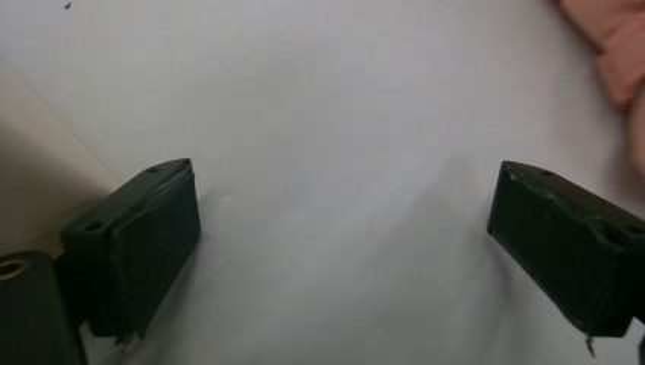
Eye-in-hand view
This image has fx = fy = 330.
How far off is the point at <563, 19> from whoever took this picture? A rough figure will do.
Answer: The point at <563, 19> has a depth from the camera of 15 cm.
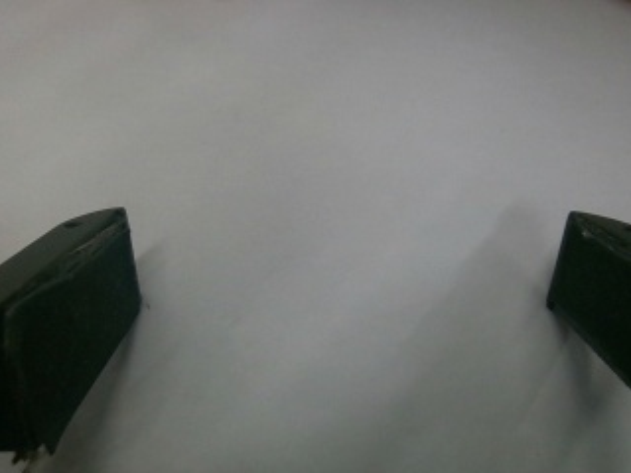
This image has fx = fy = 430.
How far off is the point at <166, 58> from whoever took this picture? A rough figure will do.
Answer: The point at <166, 58> has a depth from the camera of 12 cm.
